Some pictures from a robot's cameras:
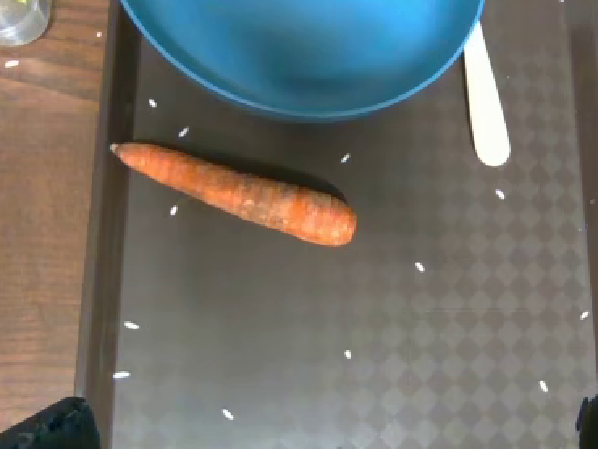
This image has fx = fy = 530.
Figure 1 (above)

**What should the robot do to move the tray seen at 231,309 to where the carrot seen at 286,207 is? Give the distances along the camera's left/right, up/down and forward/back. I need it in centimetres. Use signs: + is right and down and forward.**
(3.0, -5.3, -1.1)

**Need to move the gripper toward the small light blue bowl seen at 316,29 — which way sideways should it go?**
left

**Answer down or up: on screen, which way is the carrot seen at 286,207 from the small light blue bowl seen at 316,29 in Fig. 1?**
down

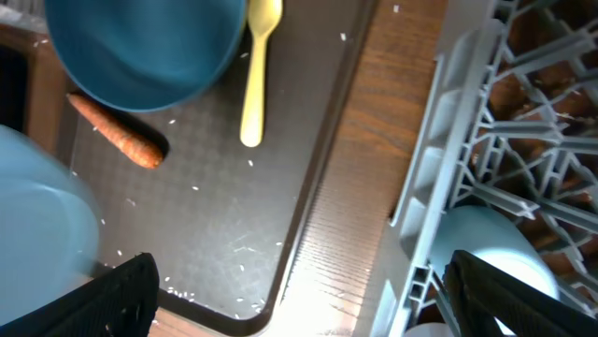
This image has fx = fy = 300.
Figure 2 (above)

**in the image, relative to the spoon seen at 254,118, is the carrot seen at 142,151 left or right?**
left

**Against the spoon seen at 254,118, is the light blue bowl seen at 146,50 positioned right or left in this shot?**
left

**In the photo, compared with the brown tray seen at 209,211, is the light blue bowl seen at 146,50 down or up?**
up

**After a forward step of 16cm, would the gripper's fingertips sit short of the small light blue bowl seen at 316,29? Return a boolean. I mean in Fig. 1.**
true

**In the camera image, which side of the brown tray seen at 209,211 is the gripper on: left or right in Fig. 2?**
right

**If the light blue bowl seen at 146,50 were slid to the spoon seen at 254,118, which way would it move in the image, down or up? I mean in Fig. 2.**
down

